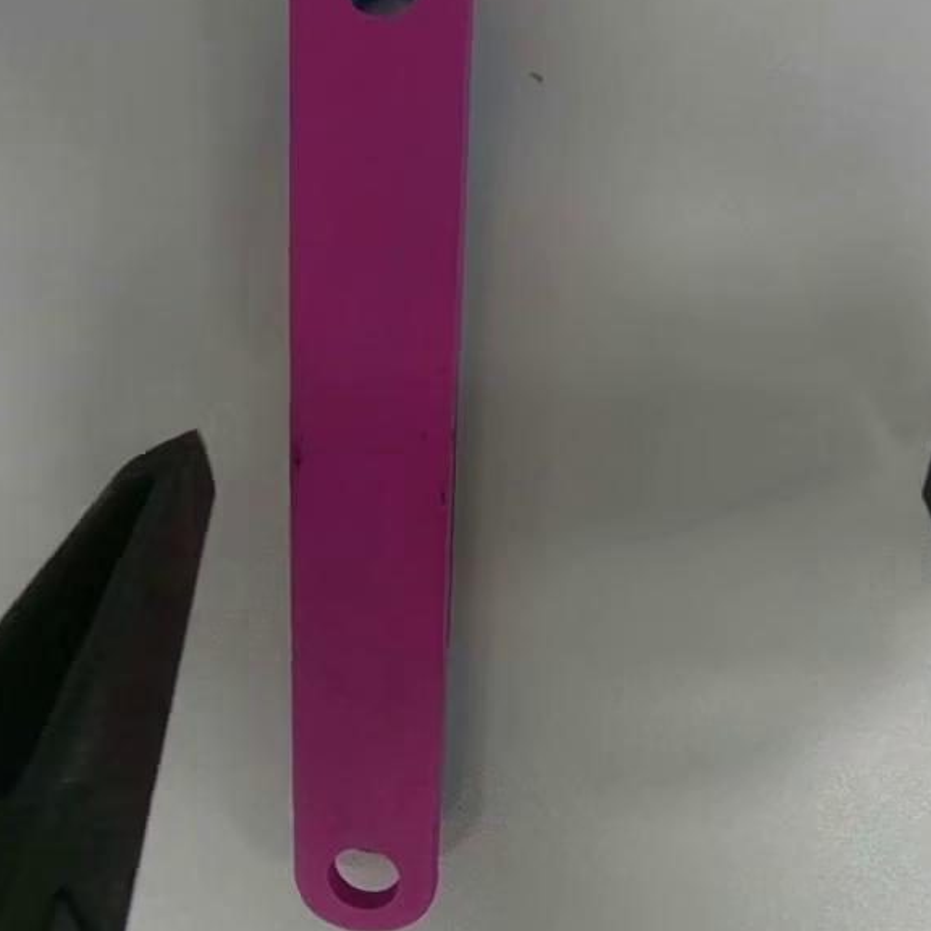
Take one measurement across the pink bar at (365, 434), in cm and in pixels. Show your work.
True size ≈ 2.0 cm
Opposite edges: (290, 434), (456, 434)
Size in the image = 456 − 290 = 166 px
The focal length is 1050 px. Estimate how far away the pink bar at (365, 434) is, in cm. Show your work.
Depth = focal length × true size ÷ size in the image = 1050 × 2.0 ÷ 166 = 12.7 cm
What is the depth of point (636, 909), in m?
0.156
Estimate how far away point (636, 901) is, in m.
0.156
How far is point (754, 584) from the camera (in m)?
0.141
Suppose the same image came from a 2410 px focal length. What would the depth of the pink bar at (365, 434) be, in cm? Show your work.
Depth = focal length × true size ÷ size in the image = 2410 × 2.0 ÷ 166 = 29.0 cm
